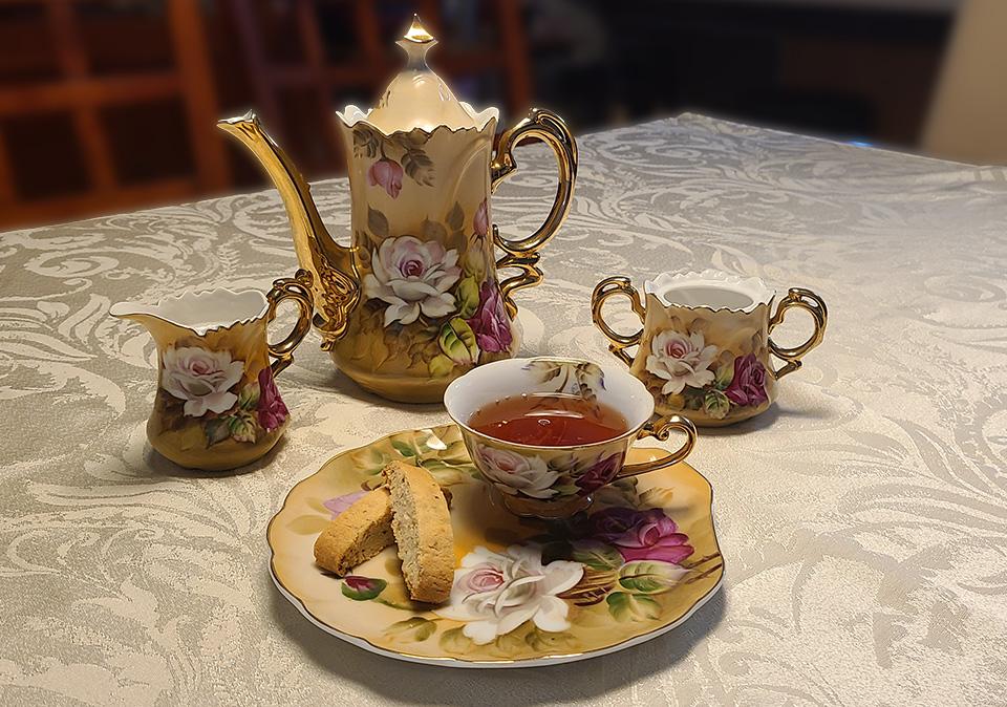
Work out how far the serving plate is from the camera's viewpoint. Report lengths in cm.
approx. 75.0 cm
Need depth of the teacup @ (563, 464) from the camera. Report lengths in cm.
approx. 75.9 cm
Depth of the broken biscotti piece @ (421, 532) from the viewer? Report lengths in cm.
approx. 73.1 cm
